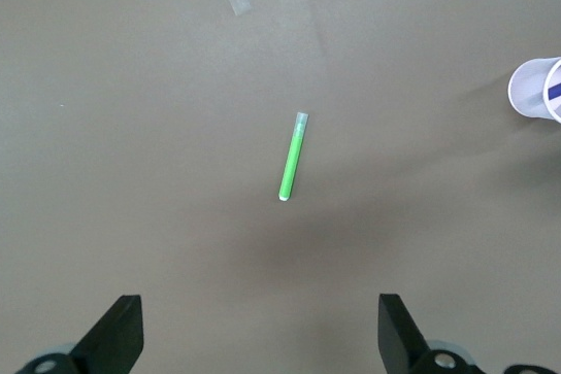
<question>Gripper-to-light green pen at pixel (300, 122) alignment offset, please. No need to be exact. Say it as you would aloud.</question>
<answer>three centimetres to the right, then seven centimetres up</answer>
<question>How much more must the gripper move forward for its fingers to be level with the light green pen at pixel (300, 122)? No need to be exact. Say it as you would aloud.</question>
<answer>forty-two centimetres</answer>
